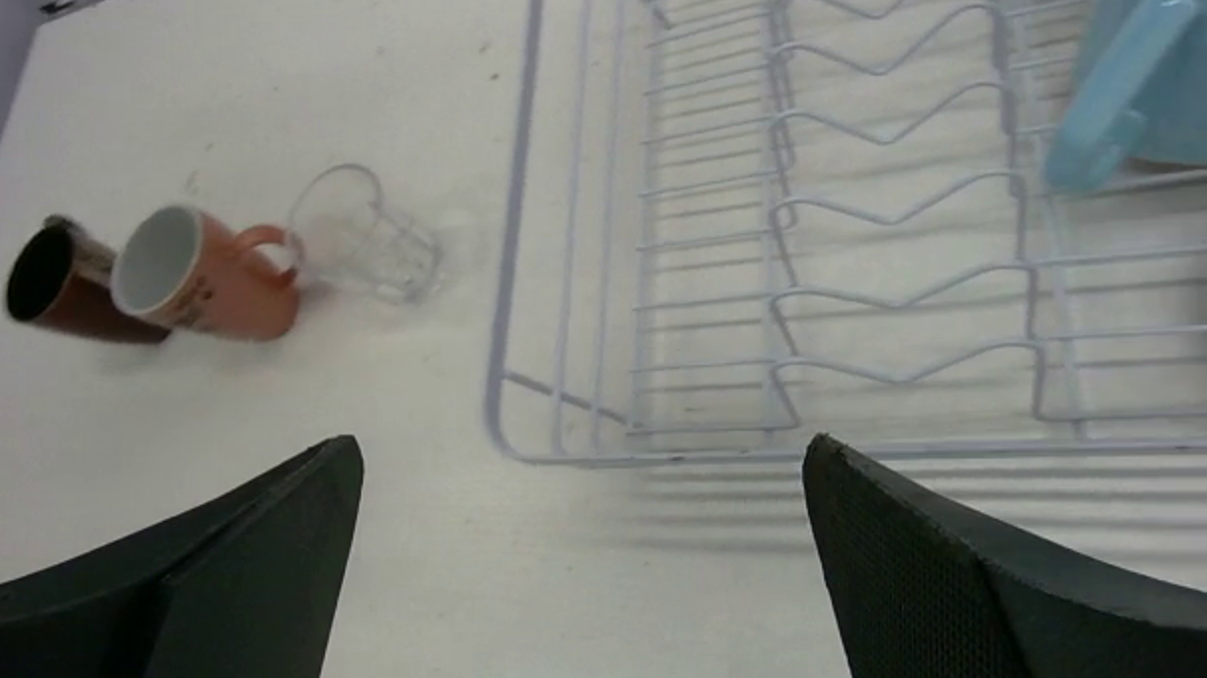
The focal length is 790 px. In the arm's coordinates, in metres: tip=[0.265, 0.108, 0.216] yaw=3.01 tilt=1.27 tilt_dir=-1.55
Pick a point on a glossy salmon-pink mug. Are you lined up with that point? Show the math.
Glossy salmon-pink mug: pixel (200, 272)
Spot straight below the gripper: (801, 549)
Error right in the picture ~ -0.286 m
Error up in the picture ~ 0.148 m
Picture right, in the arm's axes = (cos(yaw), sin(yaw)) = (cos(3.01), sin(3.01)) = (-0.991, 0.131)
Picture up, in the arm's axes = (-sin(yaw), cos(yaw)) = (-0.131, -0.991)
Move = error right * picture right + error up * picture up = -0.286 * (-0.991, 0.131) + 0.148 * (-0.131, -0.991) = (0.264, -0.184) m
Goal = tip + move = (0.265, 0.108) + (0.264, -0.184) = (0.529, -0.076) m
Distance to move = sqrt(0.264**2 + (-0.184)**2) = 0.322 m
Lined up (within 0.02 m)? 0.322 >= 0.02, so no
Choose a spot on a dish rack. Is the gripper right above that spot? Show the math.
Dish rack: pixel (789, 214)
Spot straight below the gripper: (801, 549)
Error right in the picture ~ 0.009 m
Error up in the picture ~ 0.153 m
Picture right, in the arm's axes = (cos(yaw), sin(yaw)) = (cos(3.01), sin(3.01)) = (-0.991, 0.131)
Picture up, in the arm's axes = (-sin(yaw), cos(yaw)) = (-0.131, -0.991)
Move = error right * picture right + error up * picture up = 0.009 * (-0.991, 0.131) + 0.153 * (-0.131, -0.991) = (-0.029, -0.150) m
Goal = tip + move = (0.265, 0.108) + (-0.029, -0.150) = (0.236, -0.042) m
Distance to move = sqrt((-0.029)**2 + (-0.150)**2) = 0.153 m
Lined up (within 0.02 m)? 0.153 >= 0.02, so no
